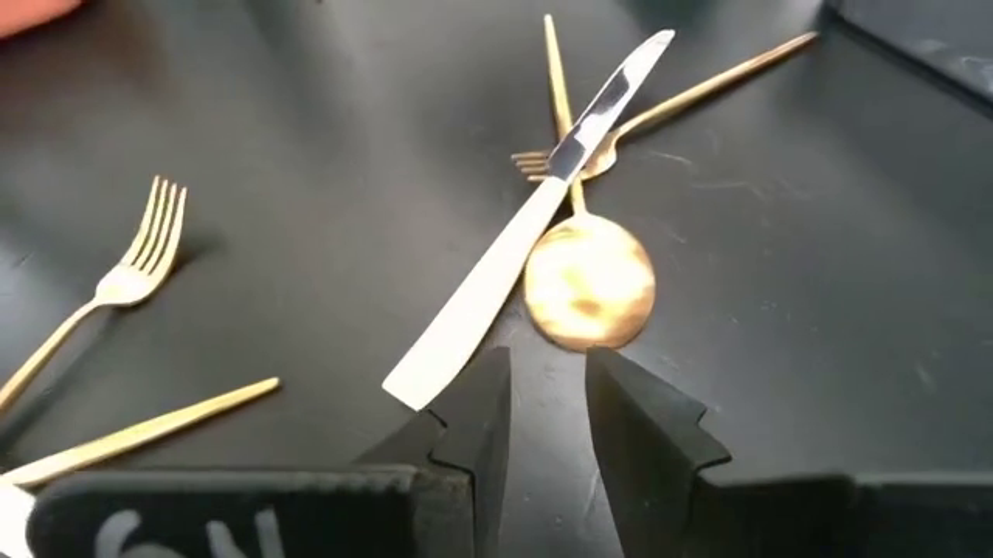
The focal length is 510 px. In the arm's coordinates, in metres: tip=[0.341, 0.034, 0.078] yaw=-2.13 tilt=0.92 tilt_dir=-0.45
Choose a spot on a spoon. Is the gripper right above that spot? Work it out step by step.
Spoon: pixel (590, 285)
Where the gripper would land: (572, 451)
Gap right in the image ≈ 0.012 m
Gap up in the image ≈ 0.060 m
Image right, in the arm's axes = (cos(yaw), sin(yaw)) = (cos(-2.13), sin(-2.13)) = (-0.531, -0.848)
Image up, in the arm's axes = (-sin(yaw), cos(yaw)) = (0.848, -0.531)
Move = gap right × image right + gap up × image up = 0.012 × (-0.531, -0.848) + 0.060 × (0.848, -0.531) = (0.045, -0.042) m
Goal = tip + move = (0.341, 0.034) + (0.045, -0.042) = (0.386, -0.008) m
Distance to move = √(0.045² + (-0.042)²) = 0.062 m
Lined up (within 0.02 m)? 0.062 ≥ 0.02, so no
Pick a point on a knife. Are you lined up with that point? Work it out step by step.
Knife: pixel (520, 233)
Where the gripper would land: (572, 451)
Gap right in the image ≈ -0.015 m
Gap up in the image ≈ 0.083 m
Image right, in the arm's axes = (cos(yaw), sin(yaw)) = (cos(-2.13), sin(-2.13)) = (-0.531, -0.848)
Image up, in the arm's axes = (-sin(yaw), cos(yaw)) = (0.848, -0.531)
Move = gap right × image right + gap up × image up = -0.015 × (-0.531, -0.848) + 0.083 × (0.848, -0.531) = (0.078, -0.031) m
Goal = tip + move = (0.341, 0.034) + (0.078, -0.031) = (0.419, 0.003) m
Distance to move = √(0.078² + (-0.031)²) = 0.084 m
Lined up (within 0.02 m)? 0.084 ≥ 0.02, so no
